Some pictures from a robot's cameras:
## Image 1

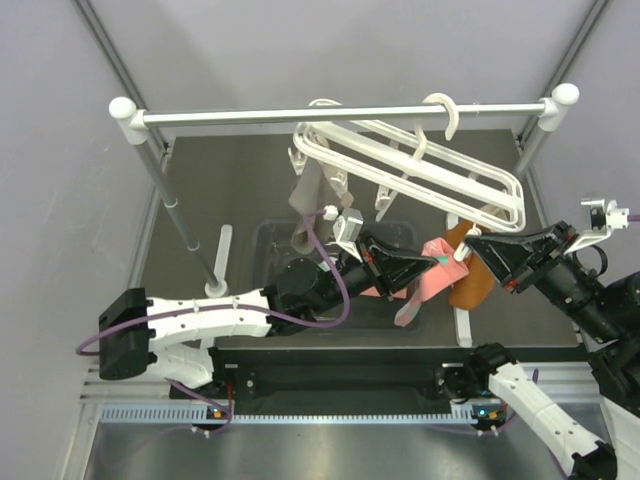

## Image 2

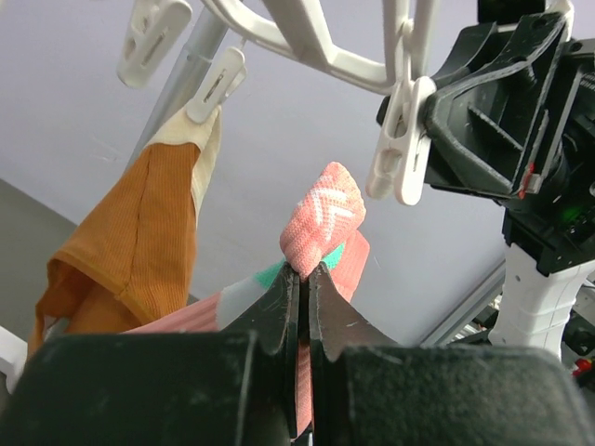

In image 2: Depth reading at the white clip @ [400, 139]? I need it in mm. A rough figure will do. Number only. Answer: 159
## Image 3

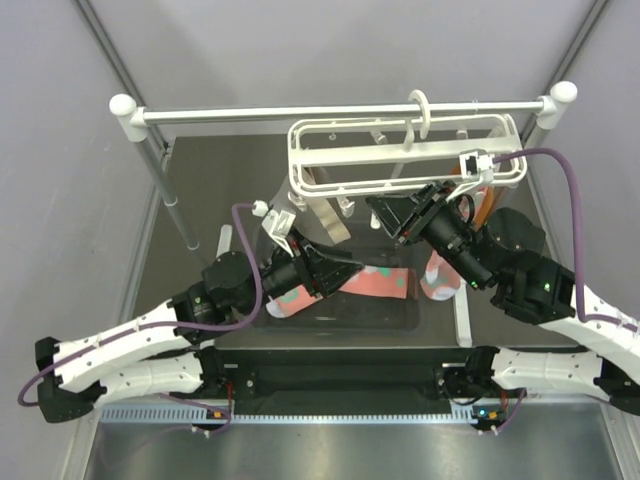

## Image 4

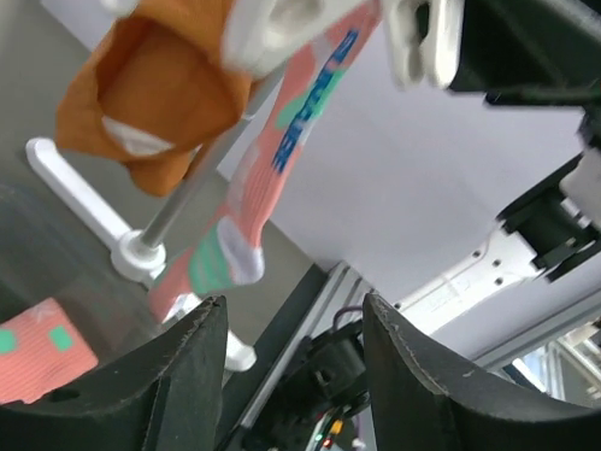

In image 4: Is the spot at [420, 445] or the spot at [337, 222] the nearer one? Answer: spot at [420, 445]
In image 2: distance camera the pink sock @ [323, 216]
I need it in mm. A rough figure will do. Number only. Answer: 131
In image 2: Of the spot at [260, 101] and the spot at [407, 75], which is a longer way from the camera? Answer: spot at [260, 101]
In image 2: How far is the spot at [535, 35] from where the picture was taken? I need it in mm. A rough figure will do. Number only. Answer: 191
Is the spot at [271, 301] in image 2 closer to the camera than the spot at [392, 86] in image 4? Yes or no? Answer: Yes.
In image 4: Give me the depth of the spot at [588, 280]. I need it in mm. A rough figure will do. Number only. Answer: 717
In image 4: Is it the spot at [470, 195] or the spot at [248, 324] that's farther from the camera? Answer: spot at [470, 195]
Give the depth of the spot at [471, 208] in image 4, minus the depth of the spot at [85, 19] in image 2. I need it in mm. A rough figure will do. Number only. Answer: 160
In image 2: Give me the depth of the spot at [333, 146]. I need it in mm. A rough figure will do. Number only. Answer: 602
